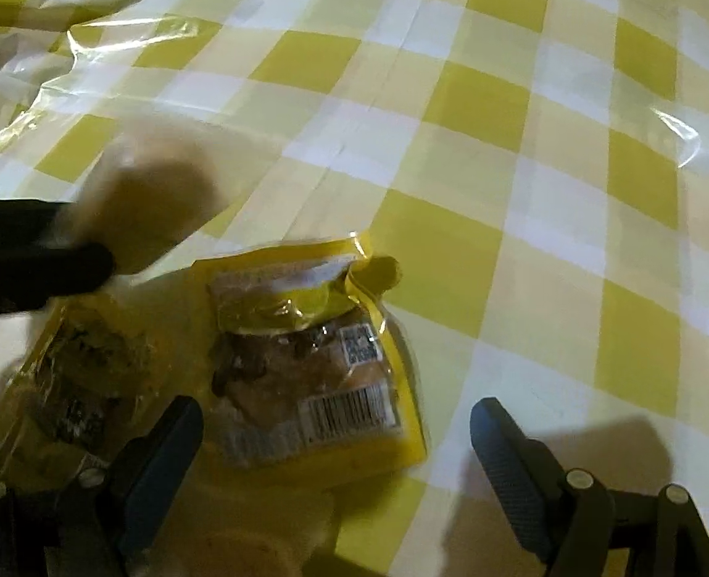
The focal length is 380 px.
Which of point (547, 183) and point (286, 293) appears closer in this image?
point (286, 293)

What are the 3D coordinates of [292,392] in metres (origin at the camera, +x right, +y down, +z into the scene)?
(-0.020, 0.033, 0.118)

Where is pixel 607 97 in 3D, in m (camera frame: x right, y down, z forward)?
(0.170, -0.128, 0.190)

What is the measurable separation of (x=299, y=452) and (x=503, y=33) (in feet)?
0.88

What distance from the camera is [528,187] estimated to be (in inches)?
6.88

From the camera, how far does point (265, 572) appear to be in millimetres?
86

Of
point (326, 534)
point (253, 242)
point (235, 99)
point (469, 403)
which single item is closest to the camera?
point (326, 534)

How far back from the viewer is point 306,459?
0.374 feet

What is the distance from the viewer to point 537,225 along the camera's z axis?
166mm

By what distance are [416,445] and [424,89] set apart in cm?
18.7

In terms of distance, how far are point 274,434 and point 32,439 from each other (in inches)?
4.02

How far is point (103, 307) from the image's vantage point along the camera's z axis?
128 mm

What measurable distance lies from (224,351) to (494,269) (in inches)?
4.41

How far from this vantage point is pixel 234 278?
0.14 meters

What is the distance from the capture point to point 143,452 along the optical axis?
0.250ft

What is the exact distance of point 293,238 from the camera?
157 millimetres

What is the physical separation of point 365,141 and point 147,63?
0.624 ft

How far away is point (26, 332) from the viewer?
12.9 cm

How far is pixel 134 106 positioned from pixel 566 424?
29.7 cm

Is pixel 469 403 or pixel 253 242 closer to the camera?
pixel 469 403

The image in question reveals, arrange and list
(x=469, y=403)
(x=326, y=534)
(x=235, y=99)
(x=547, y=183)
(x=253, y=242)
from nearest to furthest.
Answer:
(x=326, y=534) → (x=469, y=403) → (x=253, y=242) → (x=547, y=183) → (x=235, y=99)

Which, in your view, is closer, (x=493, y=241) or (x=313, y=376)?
(x=313, y=376)

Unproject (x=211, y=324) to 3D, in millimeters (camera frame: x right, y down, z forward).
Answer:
(-50, 12, 127)
